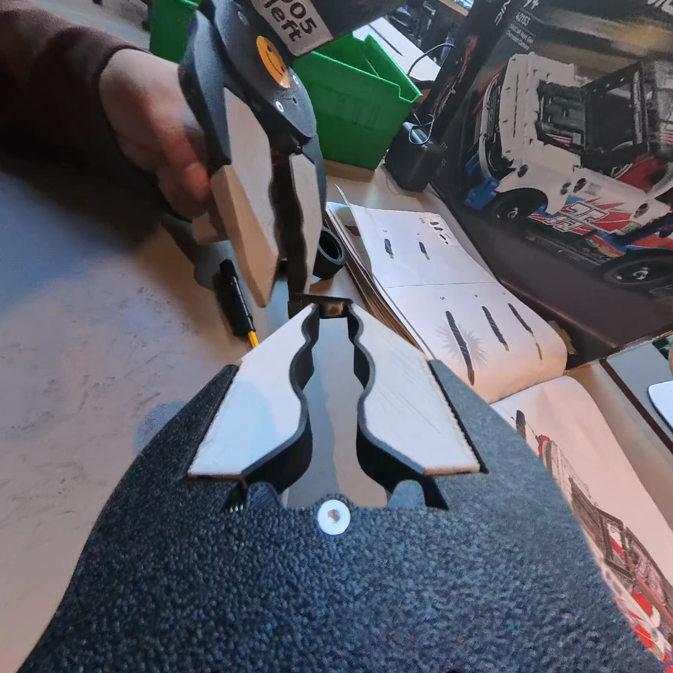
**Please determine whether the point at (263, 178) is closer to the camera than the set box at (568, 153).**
Yes.

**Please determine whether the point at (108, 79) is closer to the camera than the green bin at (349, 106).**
Yes.

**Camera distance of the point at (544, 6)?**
30.3 cm.

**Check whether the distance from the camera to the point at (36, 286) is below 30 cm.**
Yes.

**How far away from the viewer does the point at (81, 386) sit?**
15.6 cm.

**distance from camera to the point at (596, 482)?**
23.6 cm.

